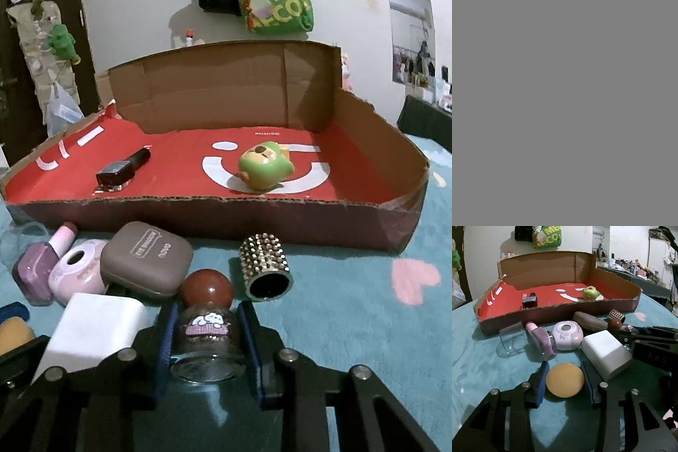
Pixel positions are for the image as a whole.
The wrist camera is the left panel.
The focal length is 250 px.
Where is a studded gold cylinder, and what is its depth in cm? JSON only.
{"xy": [264, 268], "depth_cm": 11.9}
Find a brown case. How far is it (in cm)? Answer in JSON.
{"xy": [146, 264], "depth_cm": 12.6}
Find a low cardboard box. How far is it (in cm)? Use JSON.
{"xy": [205, 215], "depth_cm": 14.7}
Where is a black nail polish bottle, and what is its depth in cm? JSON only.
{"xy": [122, 168], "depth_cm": 23.6}
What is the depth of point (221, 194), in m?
0.211
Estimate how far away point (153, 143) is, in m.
0.349
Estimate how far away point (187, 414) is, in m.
0.090
